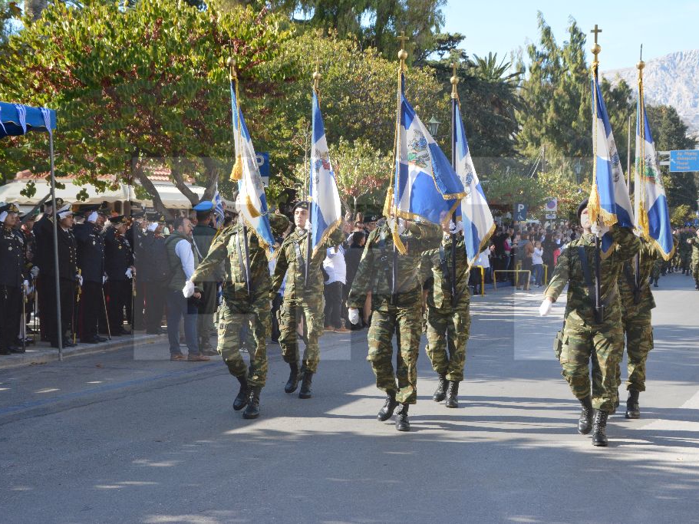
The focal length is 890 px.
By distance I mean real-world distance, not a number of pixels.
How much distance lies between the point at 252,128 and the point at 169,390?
26.2 ft

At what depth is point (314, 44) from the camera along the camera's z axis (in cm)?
2785

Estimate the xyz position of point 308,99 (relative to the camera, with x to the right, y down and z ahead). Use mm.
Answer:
(-1115, -4464, 24427)

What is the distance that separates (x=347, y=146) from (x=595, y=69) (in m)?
18.7

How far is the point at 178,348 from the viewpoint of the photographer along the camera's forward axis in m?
11.6

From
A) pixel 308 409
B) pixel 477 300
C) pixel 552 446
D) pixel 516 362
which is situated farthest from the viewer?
pixel 477 300

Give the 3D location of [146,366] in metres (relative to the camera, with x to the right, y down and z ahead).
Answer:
(-2.53, 1.30, 11.12)

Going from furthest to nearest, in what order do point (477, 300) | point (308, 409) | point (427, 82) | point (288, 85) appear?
1. point (427, 82)
2. point (477, 300)
3. point (288, 85)
4. point (308, 409)

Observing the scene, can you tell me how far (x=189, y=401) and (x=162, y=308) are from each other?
17.8 feet

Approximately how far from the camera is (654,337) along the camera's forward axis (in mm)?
14189

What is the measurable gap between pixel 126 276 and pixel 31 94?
138 inches

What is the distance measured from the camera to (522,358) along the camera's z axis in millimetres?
11746

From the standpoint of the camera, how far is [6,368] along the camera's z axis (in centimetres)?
1085

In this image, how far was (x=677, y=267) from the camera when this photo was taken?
40142 millimetres

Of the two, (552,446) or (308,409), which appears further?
(308,409)

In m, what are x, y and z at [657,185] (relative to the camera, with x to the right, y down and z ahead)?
(3.15, -0.78, 9.04)

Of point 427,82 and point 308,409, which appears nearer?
point 308,409

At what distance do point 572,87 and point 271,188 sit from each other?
53663mm

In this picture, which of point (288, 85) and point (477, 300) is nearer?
point (288, 85)

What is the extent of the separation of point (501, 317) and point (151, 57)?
8.24 meters

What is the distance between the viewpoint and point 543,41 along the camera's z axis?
238 feet

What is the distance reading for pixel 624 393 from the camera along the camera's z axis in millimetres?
9003

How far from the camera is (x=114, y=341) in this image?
12.9 metres
